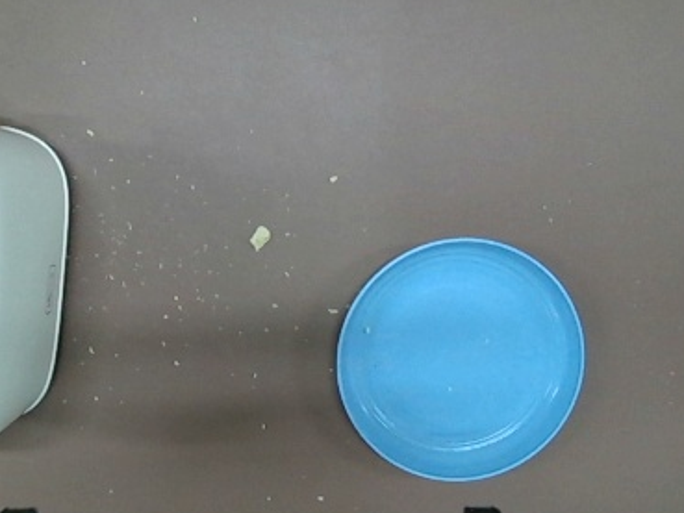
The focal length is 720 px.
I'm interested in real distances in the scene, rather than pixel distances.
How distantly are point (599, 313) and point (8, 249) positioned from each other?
1.498ft

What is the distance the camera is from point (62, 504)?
0.59 meters

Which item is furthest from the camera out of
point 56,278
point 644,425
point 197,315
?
point 644,425

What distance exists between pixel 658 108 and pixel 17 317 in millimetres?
513

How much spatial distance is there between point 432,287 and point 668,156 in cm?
21.9

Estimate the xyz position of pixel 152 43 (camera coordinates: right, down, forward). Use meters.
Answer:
(-0.148, -0.167, 0.553)

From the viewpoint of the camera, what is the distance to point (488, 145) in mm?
583

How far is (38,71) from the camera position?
1.798 ft

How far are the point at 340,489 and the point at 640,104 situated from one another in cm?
40.0

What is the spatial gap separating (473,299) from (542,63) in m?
0.20

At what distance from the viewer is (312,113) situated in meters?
0.57

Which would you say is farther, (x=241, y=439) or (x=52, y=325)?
(x=241, y=439)

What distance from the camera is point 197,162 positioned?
0.57 m

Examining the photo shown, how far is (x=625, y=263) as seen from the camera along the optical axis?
1.978ft

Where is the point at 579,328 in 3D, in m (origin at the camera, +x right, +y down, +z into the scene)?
(0.186, 0.057, 0.577)

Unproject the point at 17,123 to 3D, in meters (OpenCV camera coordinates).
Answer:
(-0.257, -0.106, 0.551)

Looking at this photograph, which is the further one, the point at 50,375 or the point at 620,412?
the point at 620,412

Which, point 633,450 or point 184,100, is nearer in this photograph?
point 184,100

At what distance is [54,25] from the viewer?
1.788 ft

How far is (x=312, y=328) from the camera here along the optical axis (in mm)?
588

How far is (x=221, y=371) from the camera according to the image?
0.59m

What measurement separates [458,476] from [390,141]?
0.28m

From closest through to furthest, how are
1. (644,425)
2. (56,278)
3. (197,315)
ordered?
(56,278) → (197,315) → (644,425)
